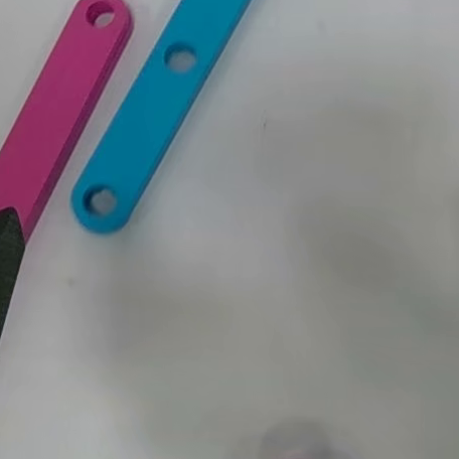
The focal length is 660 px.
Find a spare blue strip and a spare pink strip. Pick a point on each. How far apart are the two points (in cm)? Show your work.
Spare blue strip: pixel (175, 64), depth: about 20.4 cm
Spare pink strip: pixel (57, 102), depth: about 20.0 cm
Offset in the image plane: about 3.8 cm
Depth offset = 20.4 - 20.0 = 0.4 cm
Total distance = sqrt(offset in the image plane^2 + depth offset^2) = sqrt(3.8^2 + 0.4^2) = 3.8 cm
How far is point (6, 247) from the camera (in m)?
0.119
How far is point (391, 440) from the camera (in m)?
0.178
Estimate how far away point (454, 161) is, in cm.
19.3
